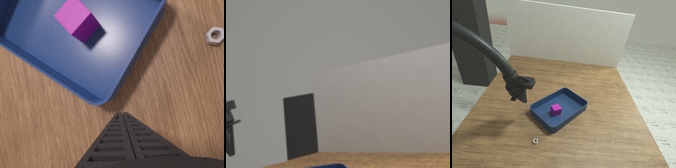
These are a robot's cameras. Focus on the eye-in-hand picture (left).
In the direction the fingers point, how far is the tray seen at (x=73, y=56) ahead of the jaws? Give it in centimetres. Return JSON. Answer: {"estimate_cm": 13.8}
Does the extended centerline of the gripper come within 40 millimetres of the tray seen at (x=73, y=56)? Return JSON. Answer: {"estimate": false}
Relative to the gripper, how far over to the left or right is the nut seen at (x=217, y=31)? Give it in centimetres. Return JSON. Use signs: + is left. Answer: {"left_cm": -13.4}
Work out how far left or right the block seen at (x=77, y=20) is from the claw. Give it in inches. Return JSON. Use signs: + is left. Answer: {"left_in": 2.1}
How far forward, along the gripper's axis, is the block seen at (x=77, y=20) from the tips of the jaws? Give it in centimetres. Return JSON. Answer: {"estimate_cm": 9.9}
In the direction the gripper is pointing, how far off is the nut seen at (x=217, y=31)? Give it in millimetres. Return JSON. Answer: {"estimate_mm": 85}
